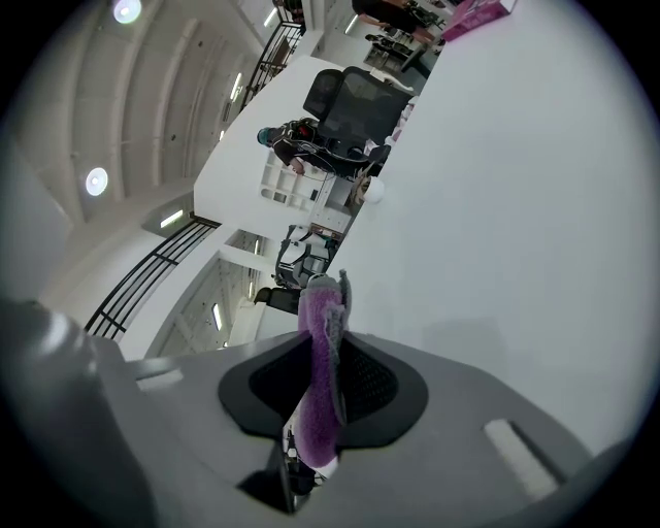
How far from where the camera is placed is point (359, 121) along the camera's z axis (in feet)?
2.524

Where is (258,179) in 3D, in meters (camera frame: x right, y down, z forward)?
(-1.404, -1.560, 2.785)

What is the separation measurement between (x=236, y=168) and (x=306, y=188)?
1499 mm

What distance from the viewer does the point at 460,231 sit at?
0.454ft

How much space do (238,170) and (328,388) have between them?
11.829ft

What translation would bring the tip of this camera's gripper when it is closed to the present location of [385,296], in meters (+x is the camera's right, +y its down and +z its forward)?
(0.092, 0.005, 0.117)

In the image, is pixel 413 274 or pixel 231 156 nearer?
pixel 413 274

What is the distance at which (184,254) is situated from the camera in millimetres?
2499

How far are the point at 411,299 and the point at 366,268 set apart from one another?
0.129 m

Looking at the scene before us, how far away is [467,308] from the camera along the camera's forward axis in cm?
11.2

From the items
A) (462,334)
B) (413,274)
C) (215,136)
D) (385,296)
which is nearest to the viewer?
(462,334)

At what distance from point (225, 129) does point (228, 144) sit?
32.5 cm

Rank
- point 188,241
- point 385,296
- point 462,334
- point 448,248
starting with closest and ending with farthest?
point 462,334 < point 448,248 < point 385,296 < point 188,241

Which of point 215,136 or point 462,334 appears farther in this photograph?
point 215,136

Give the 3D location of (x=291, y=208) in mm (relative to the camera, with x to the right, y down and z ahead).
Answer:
(-796, -1050, 3213)

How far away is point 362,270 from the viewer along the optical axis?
1.019 ft

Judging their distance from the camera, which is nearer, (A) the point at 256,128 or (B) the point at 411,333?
(B) the point at 411,333

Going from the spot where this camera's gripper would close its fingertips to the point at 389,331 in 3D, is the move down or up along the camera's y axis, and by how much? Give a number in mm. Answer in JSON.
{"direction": "down", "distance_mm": 48}

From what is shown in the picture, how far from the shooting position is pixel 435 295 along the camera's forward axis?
0.485ft

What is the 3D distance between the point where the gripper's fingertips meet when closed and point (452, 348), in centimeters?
12.8

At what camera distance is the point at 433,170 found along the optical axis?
189mm

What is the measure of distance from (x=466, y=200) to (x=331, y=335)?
0.644ft

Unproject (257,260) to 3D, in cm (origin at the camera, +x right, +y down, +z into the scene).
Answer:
(-147.4, 5.5, 306.5)

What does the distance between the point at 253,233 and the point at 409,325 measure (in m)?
3.893

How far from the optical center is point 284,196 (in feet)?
10.026

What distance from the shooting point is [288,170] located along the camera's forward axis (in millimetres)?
2760

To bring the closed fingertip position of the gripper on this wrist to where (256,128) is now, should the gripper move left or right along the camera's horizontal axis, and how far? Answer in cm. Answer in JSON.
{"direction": "left", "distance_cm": 133.6}
